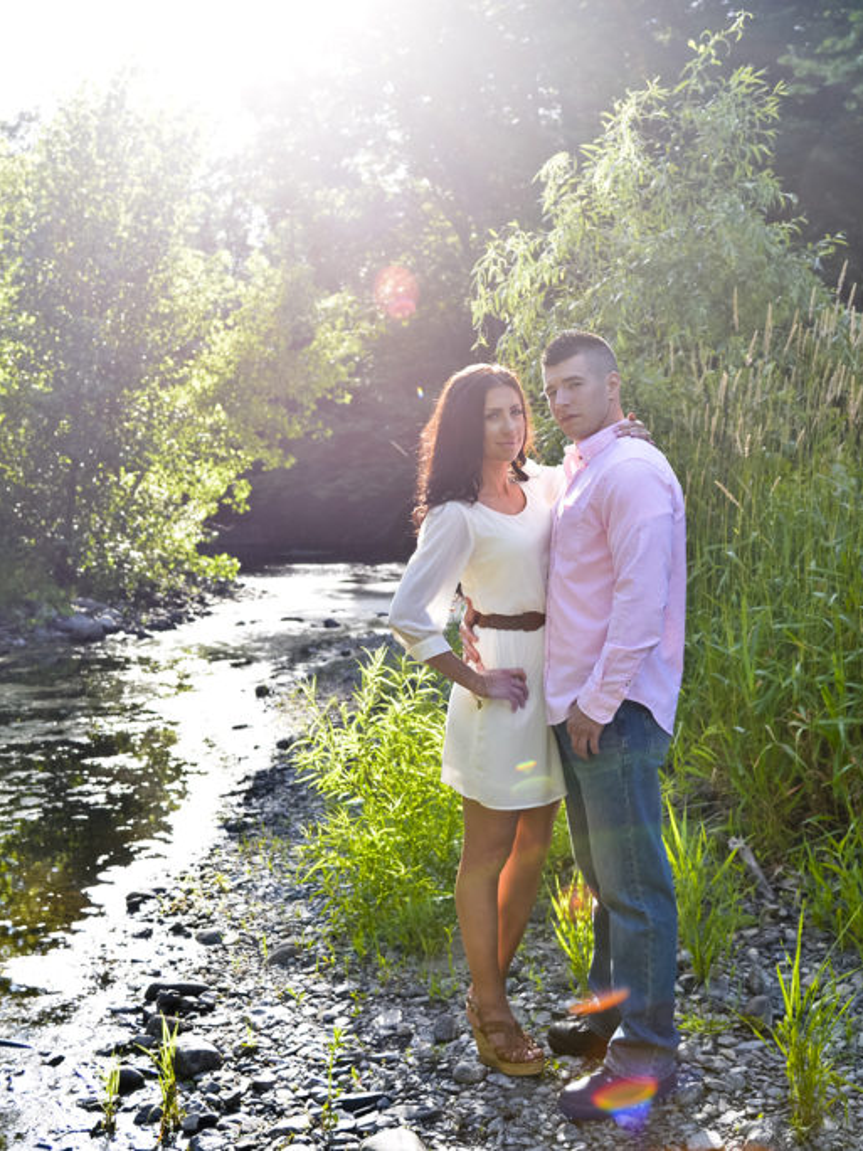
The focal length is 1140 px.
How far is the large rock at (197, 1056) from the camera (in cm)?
365.0
